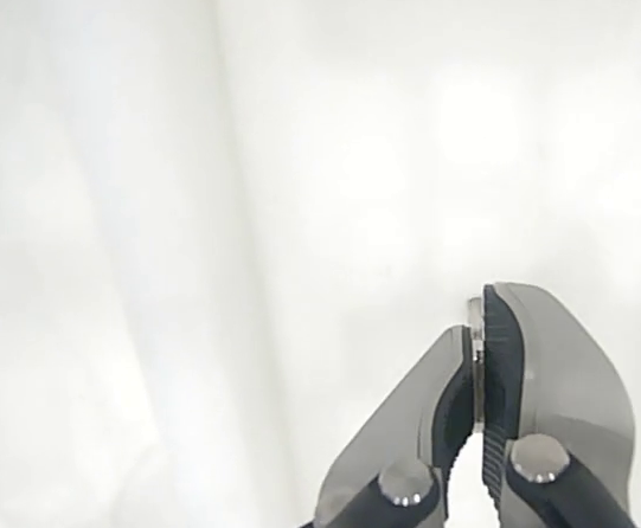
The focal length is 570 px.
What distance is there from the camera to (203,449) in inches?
7.55

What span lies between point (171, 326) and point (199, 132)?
58mm

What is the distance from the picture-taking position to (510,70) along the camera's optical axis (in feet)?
0.436

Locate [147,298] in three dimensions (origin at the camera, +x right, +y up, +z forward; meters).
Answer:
(-0.050, -0.011, 0.178)

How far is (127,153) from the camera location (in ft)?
0.538

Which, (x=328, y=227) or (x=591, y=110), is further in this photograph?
(x=328, y=227)

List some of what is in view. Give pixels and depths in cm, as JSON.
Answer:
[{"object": "thin silvery metal key", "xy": [479, 354], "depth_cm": 11.7}]

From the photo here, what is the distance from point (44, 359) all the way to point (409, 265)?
4.80 inches

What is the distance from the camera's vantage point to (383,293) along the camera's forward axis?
0.525 ft

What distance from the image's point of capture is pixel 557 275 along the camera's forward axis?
144 mm

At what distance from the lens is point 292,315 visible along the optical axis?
0.170 meters

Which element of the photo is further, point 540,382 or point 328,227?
point 328,227

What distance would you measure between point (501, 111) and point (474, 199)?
22 mm

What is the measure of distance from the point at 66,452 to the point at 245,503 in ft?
0.213

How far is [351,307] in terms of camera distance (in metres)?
0.164

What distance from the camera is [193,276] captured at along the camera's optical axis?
0.172 metres

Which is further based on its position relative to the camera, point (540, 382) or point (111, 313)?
point (111, 313)

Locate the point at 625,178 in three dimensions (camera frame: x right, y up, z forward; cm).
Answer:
(7.4, 2.2, 13.2)
